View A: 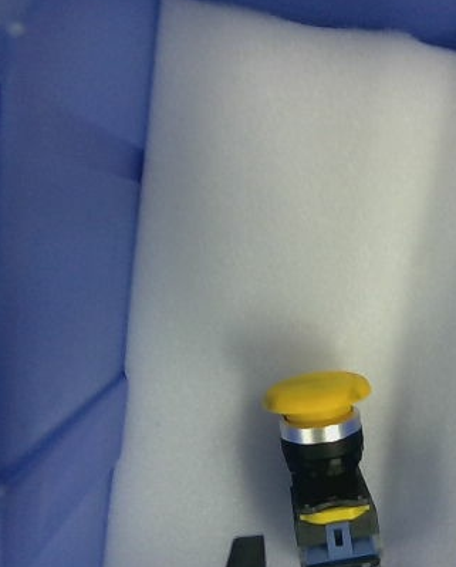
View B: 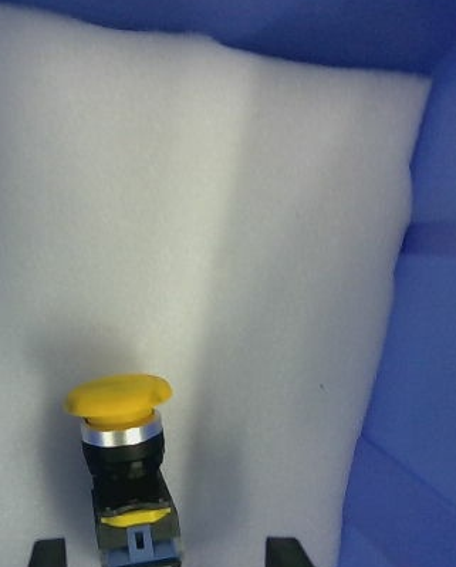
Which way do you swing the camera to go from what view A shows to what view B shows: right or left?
Right.
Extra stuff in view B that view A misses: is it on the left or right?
Right.
